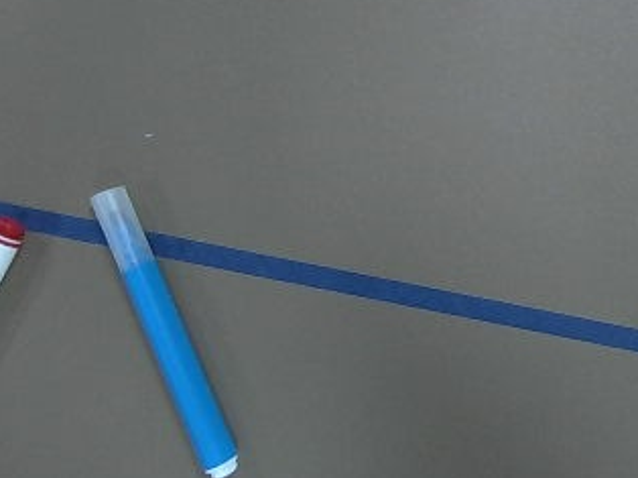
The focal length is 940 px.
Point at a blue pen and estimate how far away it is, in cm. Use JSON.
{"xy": [159, 318], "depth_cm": 40.3}
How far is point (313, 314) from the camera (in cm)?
41.7
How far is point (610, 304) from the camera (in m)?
0.420
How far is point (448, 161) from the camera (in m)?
0.420
